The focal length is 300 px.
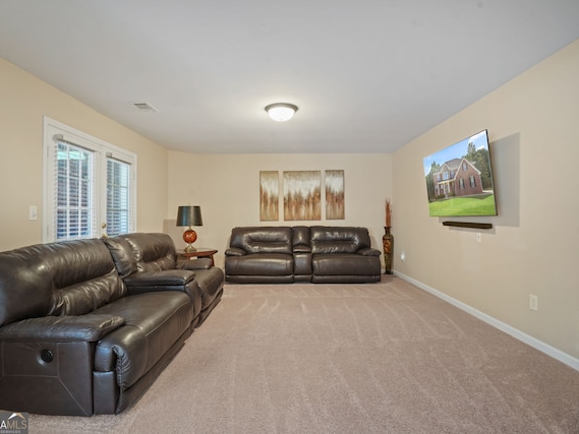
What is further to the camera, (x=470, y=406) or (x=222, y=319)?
(x=222, y=319)

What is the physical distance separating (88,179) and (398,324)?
3.83 meters

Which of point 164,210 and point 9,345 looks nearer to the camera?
point 9,345

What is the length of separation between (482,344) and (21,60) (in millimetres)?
4527

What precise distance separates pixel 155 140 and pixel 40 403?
414 cm

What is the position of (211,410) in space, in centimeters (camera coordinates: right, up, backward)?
(-46, -114, -177)

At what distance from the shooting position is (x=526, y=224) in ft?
8.72

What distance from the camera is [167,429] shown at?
1610 mm

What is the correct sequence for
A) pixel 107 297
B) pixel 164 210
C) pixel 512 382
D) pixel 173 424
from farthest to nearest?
1. pixel 164 210
2. pixel 107 297
3. pixel 512 382
4. pixel 173 424

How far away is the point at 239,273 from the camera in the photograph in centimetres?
506

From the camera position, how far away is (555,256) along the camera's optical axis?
2394 millimetres

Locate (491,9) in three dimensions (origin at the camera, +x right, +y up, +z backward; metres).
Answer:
(1.23, 1.27, -1.83)

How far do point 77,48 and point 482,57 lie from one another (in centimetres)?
312

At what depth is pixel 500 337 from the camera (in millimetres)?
2777

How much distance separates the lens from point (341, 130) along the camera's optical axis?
4450 millimetres

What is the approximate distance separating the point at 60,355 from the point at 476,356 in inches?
114

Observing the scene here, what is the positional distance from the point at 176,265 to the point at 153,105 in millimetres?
1971

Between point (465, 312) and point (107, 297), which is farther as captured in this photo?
point (465, 312)

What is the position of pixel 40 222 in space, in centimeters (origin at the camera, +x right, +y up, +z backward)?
(-229, -5, -275)

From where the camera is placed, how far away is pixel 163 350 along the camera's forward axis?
83.0 inches

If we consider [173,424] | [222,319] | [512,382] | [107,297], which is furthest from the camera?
[222,319]

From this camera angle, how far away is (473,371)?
2.17 m

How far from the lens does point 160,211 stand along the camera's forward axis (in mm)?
5391
